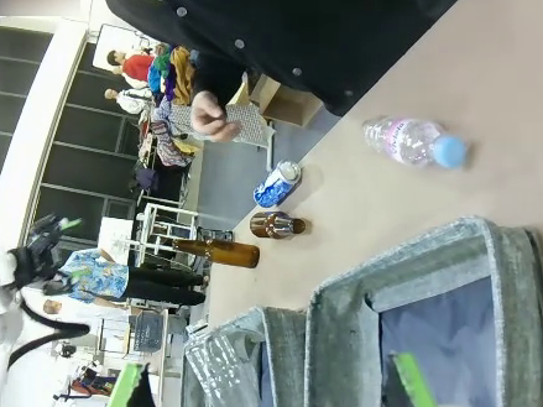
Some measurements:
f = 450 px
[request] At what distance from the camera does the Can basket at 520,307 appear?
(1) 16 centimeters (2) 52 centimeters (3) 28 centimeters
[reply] 3
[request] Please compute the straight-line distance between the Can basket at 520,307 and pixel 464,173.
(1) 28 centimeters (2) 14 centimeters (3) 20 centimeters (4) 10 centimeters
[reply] 3
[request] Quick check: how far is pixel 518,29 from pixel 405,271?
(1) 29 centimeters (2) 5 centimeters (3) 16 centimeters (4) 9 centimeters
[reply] 1
